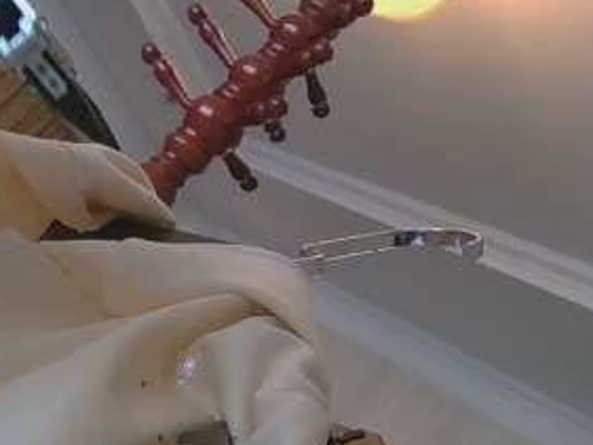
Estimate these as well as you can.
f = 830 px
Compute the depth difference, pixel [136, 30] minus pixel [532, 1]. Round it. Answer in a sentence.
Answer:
Depth-wise, pixel [136, 30] exceeds pixel [532, 1] by 176 cm.
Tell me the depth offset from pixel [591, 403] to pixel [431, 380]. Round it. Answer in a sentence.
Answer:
Depth-wise, pixel [431, 380] exceeds pixel [591, 403] by 65 cm.
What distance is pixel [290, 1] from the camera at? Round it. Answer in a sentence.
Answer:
In this image, the depth of pixel [290, 1] is roughly 322 cm.
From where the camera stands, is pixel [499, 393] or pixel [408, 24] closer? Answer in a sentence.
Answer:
Looking at pixel [499, 393] and pixel [408, 24], what sits nearer the lens is pixel [408, 24].
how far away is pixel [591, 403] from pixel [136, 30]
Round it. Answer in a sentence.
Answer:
The distance separating pixel [136, 30] and pixel [591, 403] is roughly 282 cm.
